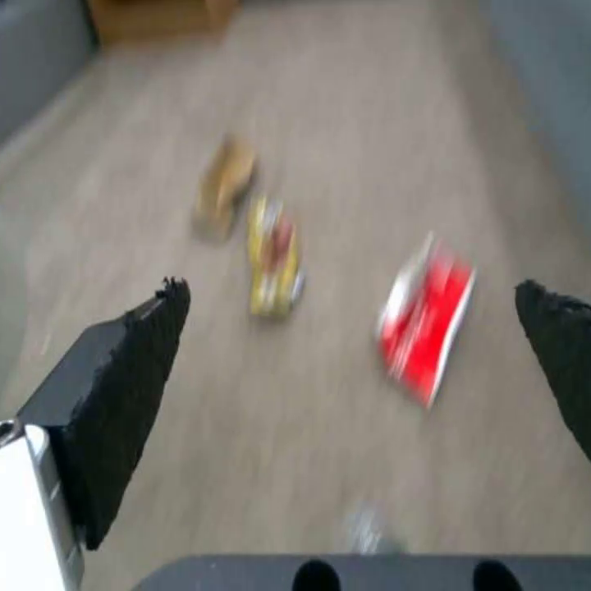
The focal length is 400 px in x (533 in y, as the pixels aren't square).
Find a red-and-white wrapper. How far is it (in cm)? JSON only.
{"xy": [423, 313], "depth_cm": 48.1}
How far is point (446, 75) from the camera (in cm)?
93.1
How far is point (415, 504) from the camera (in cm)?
37.9
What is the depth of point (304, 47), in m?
1.149
